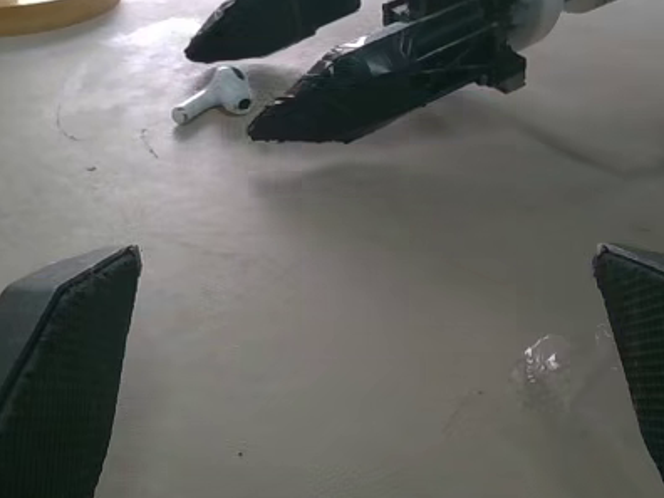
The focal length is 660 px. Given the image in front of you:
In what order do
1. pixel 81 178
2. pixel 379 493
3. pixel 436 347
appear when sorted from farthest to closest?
pixel 81 178
pixel 436 347
pixel 379 493

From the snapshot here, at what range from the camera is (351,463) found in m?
0.125

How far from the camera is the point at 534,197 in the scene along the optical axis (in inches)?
8.28

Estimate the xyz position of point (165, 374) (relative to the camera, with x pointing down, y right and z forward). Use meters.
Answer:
(0.026, -0.035, 0.137)

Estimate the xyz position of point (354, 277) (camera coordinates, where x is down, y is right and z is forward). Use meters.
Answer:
(0.007, 0.006, 0.170)

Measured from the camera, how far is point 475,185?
212mm

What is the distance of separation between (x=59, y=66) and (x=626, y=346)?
245 millimetres

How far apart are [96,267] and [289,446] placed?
0.187ft

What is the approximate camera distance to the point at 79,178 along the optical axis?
0.195m

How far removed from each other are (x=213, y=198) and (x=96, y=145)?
0.051 metres

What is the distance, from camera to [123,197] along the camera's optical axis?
0.189 metres

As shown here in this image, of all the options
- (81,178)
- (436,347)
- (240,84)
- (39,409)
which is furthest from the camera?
(240,84)

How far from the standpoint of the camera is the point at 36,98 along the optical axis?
23.8 centimetres

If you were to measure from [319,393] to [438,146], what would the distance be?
12.1cm

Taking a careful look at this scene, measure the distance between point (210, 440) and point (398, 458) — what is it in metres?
0.036

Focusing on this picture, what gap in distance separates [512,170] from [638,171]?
48mm

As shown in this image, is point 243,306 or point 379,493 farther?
point 243,306

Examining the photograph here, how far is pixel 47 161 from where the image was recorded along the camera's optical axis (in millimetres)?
202

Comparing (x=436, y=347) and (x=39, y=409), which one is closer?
(x=39, y=409)

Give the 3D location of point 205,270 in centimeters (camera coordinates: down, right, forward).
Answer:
(0.5, -3.2, 16.6)

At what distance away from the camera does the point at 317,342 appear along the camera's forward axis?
0.491 feet

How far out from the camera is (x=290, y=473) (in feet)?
0.399

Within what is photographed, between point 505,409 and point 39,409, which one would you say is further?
point 505,409
